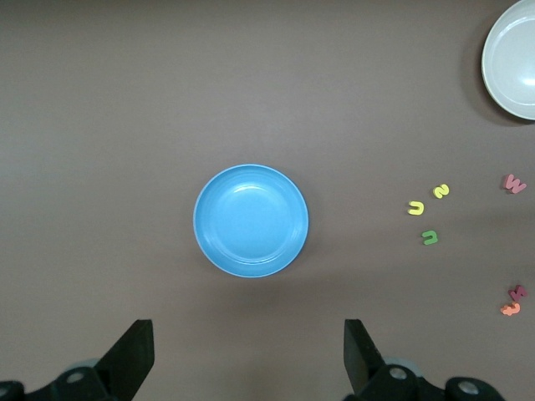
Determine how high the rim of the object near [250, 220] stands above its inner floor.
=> 17 mm.
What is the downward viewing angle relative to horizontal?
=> 85°.
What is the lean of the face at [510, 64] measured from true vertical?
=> 88°.
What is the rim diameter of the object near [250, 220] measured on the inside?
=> 185 mm.
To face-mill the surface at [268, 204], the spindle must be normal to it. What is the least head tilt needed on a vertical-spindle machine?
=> 1°.
